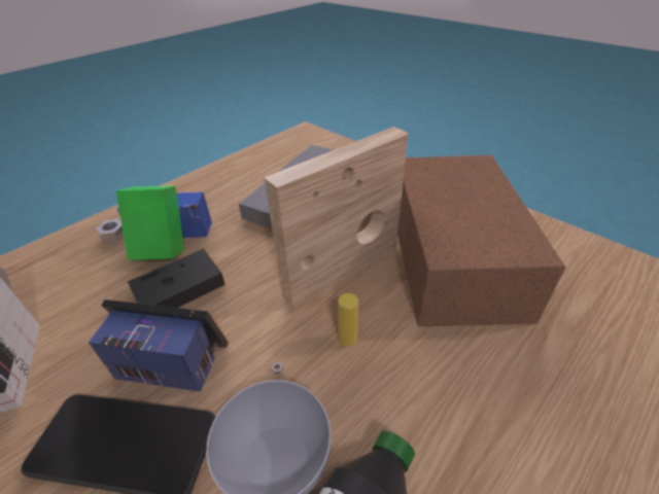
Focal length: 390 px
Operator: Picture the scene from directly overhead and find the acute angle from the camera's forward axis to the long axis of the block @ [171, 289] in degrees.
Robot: 55
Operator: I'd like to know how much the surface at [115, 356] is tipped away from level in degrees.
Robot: 90
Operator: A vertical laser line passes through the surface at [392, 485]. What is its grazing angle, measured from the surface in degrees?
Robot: 48
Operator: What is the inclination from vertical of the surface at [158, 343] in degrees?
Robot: 90
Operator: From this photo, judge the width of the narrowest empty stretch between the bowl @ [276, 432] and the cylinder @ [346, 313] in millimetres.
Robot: 80
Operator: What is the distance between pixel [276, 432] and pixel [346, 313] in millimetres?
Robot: 120
